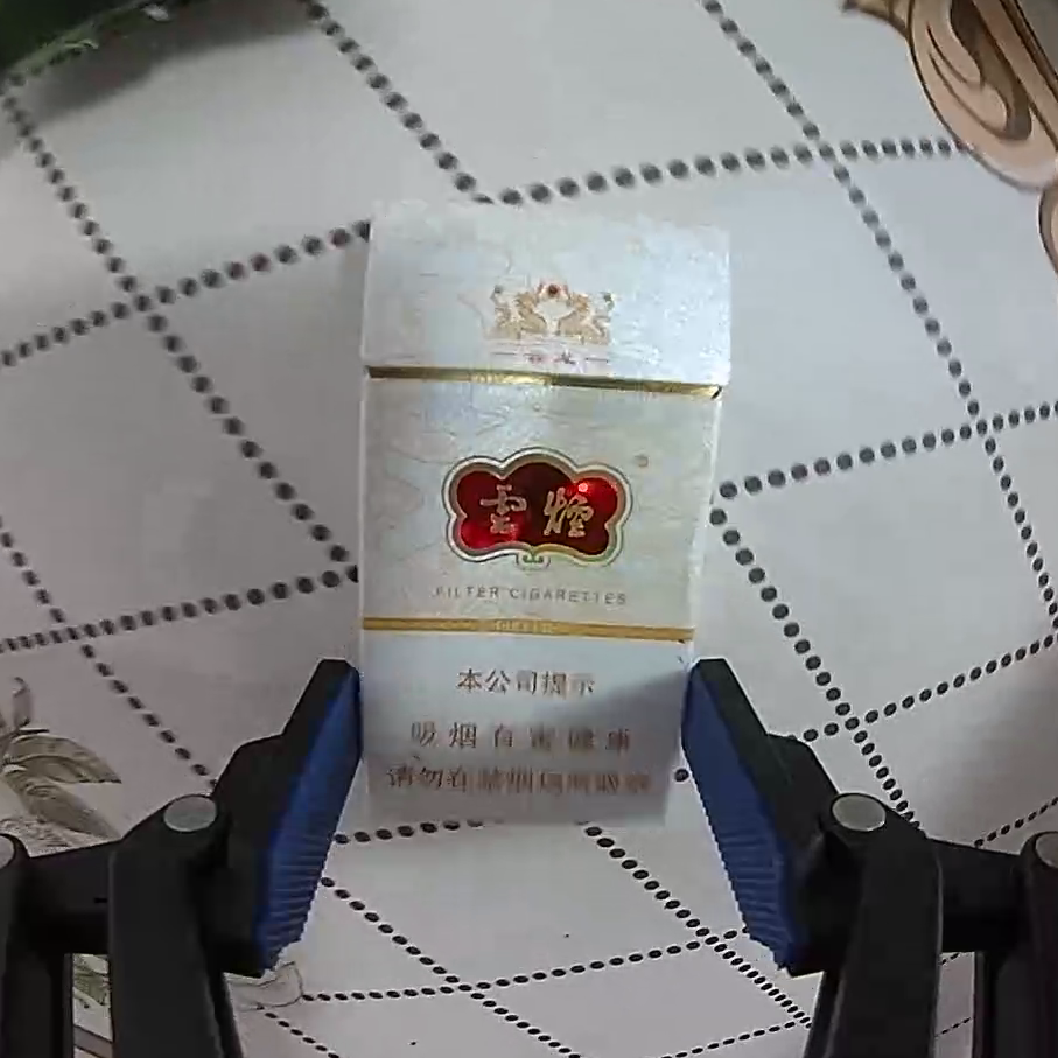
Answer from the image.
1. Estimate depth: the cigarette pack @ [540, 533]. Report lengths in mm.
Around 100 millimeters
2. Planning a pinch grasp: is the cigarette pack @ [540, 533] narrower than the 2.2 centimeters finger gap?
No
